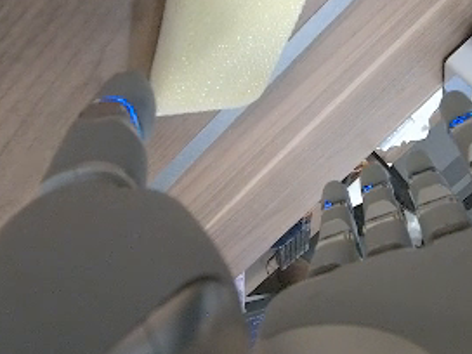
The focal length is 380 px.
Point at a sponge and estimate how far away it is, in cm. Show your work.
Position in the image: (233, 28)
Edge pixels: (165, 1), (293, 25)
Apparent size = √((293 − 165)² + (25 − 1)²) = 130 px
True size ≈ 6.7 cm
Depth = focal length × true size / apparent size = 380 × 6.7 / 130 = 19.6 cm
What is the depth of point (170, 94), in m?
0.198
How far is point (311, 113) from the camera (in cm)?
33.2
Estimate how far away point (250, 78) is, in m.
0.222
